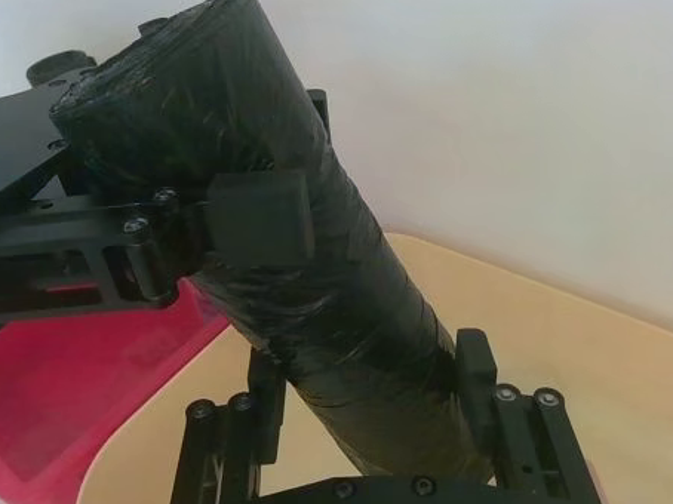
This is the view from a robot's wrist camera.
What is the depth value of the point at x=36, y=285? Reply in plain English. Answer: The point at x=36, y=285 lies at roughly 4.4 in from the camera.
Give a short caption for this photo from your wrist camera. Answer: Robot grippers holding a dark plastic roll
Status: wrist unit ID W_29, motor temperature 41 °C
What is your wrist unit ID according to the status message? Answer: My wrist unit ID is W_29.
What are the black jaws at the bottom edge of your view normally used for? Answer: They are used for gripping and holding objects.
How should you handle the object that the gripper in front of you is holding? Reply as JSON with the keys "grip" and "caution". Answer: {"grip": "hold it firmly around its sides without crushing it", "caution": "avoid snagging or tearing the thin plastic surface"}
